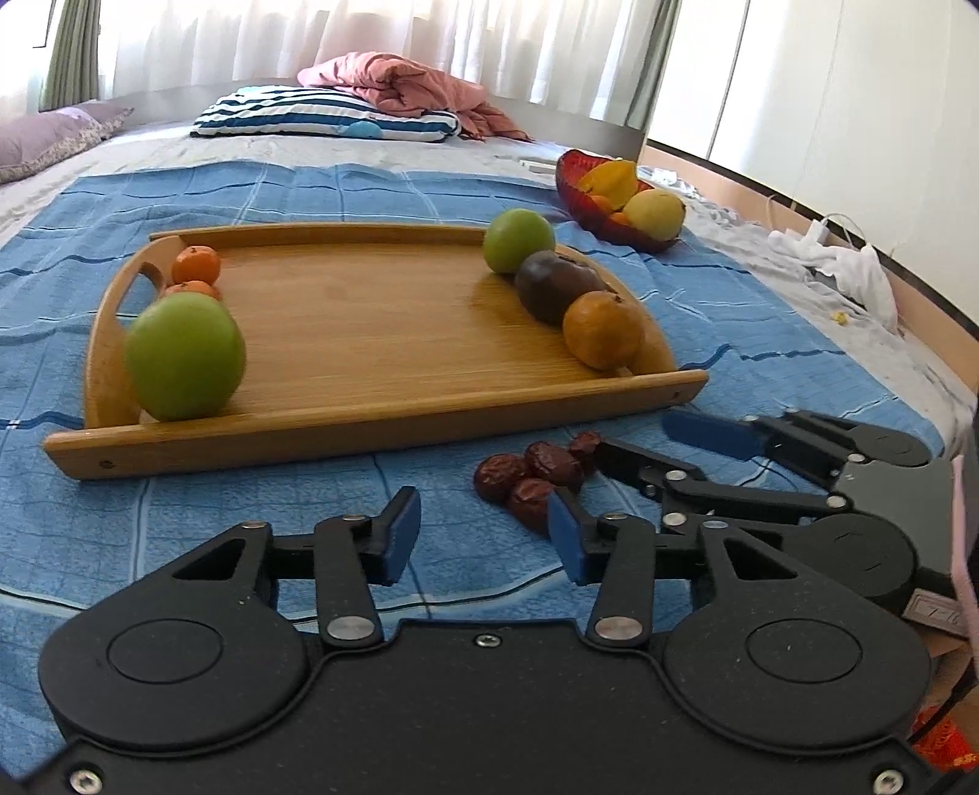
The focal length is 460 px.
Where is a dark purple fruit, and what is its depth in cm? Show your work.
Position in the image: (549, 282)
Opposite edges: (524, 306), (579, 263)
Span in pixels = sqrt((579 - 524)^2 + (306 - 263)^2) = 70 px
Actual span: about 5.0 cm
Distance = focal length * actual span / span in pixels = 460 * 5.0 / 70 = 32.9 cm
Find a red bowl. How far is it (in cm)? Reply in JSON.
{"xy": [576, 164], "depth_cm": 63.8}
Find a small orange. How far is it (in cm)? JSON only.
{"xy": [199, 263], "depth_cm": 25.5}
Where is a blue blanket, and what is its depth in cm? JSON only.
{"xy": [725, 307], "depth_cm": 48.2}
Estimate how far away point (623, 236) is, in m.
0.576
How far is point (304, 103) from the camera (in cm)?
91.8
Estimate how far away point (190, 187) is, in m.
0.453
